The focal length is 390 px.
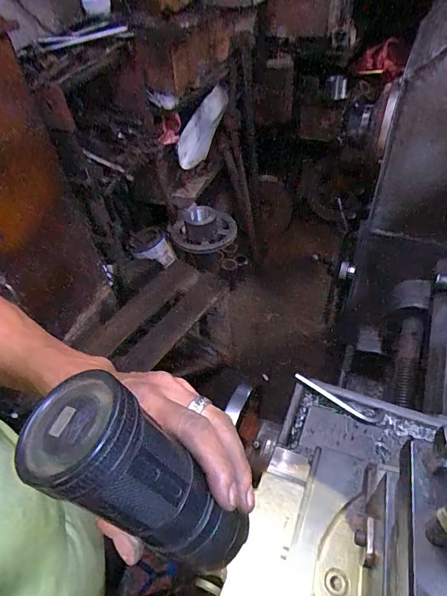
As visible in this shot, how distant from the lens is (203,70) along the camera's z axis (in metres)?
1.305

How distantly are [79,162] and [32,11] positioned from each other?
0.501 m

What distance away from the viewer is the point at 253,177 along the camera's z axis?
5.816 feet

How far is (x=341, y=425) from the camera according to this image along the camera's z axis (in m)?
0.429

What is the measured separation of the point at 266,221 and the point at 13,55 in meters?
1.205

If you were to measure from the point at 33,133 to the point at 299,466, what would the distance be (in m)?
0.912

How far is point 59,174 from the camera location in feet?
3.374

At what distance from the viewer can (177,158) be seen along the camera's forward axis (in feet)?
4.997

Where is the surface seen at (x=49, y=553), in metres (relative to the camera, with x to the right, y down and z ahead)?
(-0.148, 0.216, 0.329)

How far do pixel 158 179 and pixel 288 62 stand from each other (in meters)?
0.666

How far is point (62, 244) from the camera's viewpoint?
110.0 cm

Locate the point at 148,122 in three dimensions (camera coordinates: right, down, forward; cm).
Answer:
(-24.2, -56.6, 125.2)

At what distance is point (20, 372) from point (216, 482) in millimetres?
196

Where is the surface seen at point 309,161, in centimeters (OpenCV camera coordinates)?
(36.2, -57.3, 162.9)

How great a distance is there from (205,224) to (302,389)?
0.893 m

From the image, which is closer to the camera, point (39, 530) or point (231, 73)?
point (39, 530)

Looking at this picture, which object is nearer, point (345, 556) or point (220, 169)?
point (345, 556)

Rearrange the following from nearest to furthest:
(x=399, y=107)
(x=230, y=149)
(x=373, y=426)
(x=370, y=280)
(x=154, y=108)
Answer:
1. (x=373, y=426)
2. (x=399, y=107)
3. (x=370, y=280)
4. (x=154, y=108)
5. (x=230, y=149)

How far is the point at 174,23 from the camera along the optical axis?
1.221 m

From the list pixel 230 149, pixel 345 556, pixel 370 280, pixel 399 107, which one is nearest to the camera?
pixel 345 556

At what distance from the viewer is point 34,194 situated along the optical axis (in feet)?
3.217

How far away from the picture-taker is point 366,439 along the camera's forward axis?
1.362ft

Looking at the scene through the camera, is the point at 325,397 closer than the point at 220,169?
Yes
